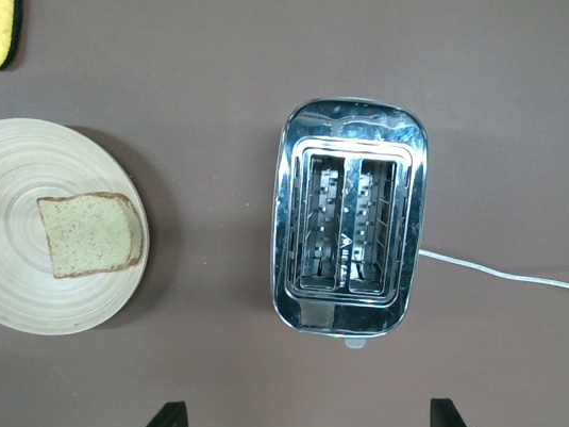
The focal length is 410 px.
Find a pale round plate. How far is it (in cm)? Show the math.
Position in the image: (44, 159)
Opposite edges: (71, 129), (71, 332)
Apparent size = 332 - 129 = 203 px
Real size ~ 28.7 cm
Depth = focal length * real size / apparent size = 410 * 28.7 / 203 = 58.0 cm
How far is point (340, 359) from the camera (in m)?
0.642
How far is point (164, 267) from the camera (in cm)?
61.7
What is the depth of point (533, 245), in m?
0.609
